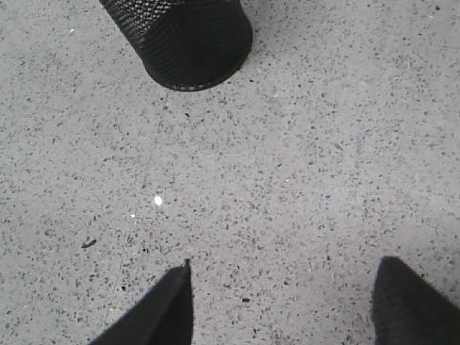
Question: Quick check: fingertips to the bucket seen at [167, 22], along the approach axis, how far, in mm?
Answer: roughly 174 millimetres

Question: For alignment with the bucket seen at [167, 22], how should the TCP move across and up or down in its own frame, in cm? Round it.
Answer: 6 centimetres to the left, 6 centimetres up

